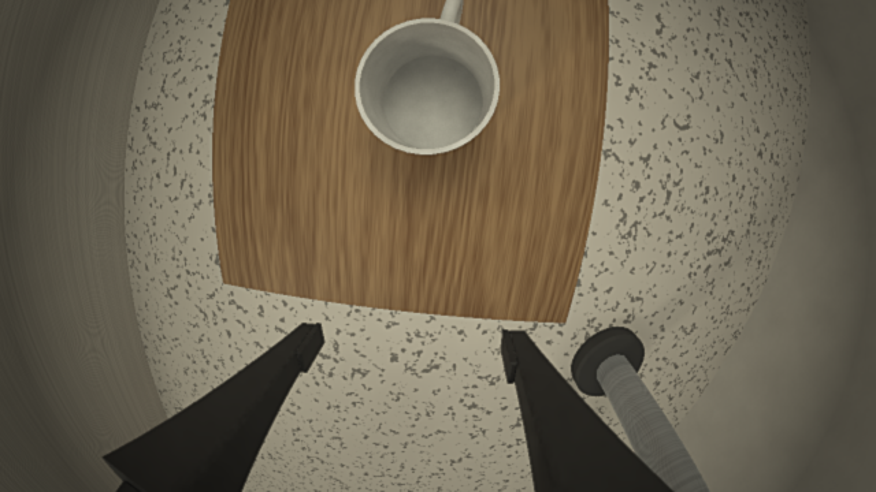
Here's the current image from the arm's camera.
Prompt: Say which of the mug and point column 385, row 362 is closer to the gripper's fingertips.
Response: the mug

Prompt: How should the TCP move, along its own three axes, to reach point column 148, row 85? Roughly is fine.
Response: 36 centimeters left, 18 centimeters up, 18 centimeters forward

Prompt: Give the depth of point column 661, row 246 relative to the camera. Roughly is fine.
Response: 27 centimeters

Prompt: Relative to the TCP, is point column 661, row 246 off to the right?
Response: yes

